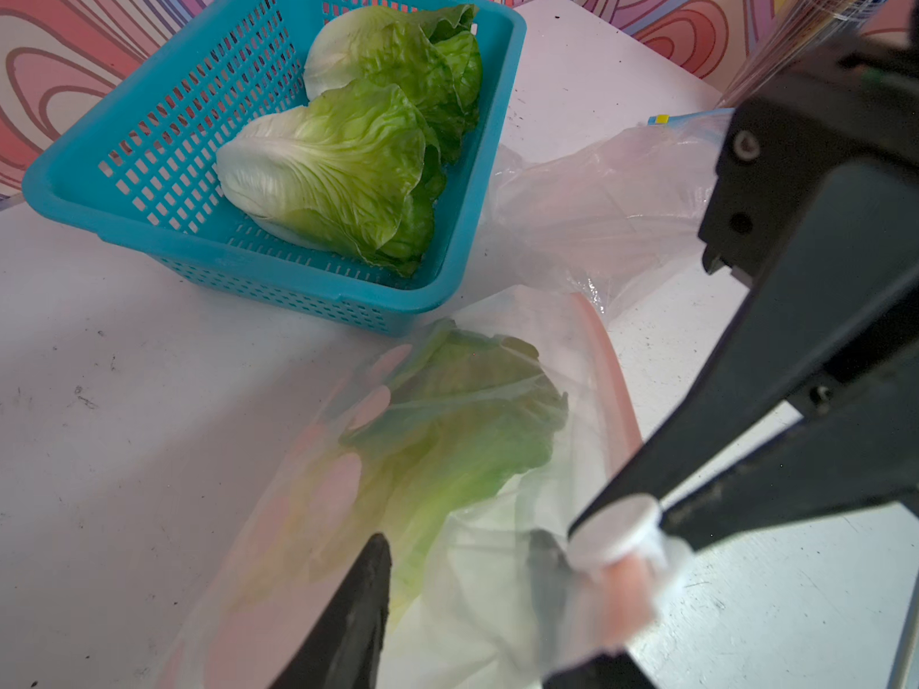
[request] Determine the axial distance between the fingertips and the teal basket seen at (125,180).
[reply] 8.9 inches
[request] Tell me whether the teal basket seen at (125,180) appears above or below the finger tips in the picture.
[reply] above
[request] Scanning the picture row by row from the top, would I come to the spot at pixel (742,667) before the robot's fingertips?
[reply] no
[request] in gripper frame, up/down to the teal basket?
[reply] 2.3 inches up
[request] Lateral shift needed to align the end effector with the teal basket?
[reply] 9.2 inches left
